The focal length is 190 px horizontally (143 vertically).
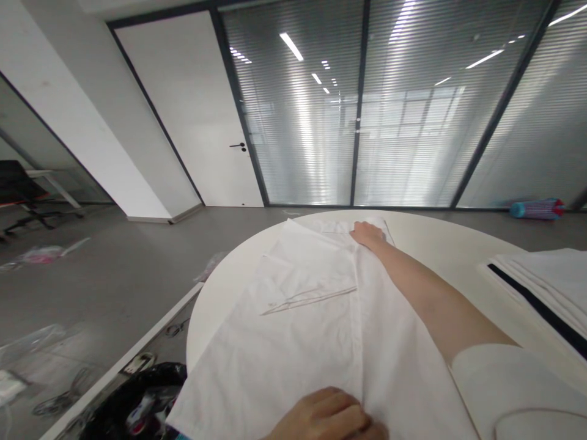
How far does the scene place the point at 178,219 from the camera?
8.398 feet

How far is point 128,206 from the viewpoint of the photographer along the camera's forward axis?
2675 millimetres

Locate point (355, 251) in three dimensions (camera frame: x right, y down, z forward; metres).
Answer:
(0.165, 0.111, 0.497)

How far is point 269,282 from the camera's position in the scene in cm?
44.9

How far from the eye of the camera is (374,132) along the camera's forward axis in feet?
18.205

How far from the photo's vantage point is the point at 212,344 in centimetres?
33.8

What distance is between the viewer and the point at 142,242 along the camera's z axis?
219.3cm

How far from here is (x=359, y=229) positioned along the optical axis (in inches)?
21.49

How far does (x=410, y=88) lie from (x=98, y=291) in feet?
27.362

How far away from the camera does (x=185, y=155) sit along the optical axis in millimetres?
2386

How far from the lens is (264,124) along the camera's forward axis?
2.374m

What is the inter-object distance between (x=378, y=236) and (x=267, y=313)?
364mm

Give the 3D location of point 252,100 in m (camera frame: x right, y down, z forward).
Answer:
(-0.370, -1.486, 1.863)

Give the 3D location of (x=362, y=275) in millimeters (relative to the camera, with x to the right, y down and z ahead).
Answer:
(153, 161, 414)
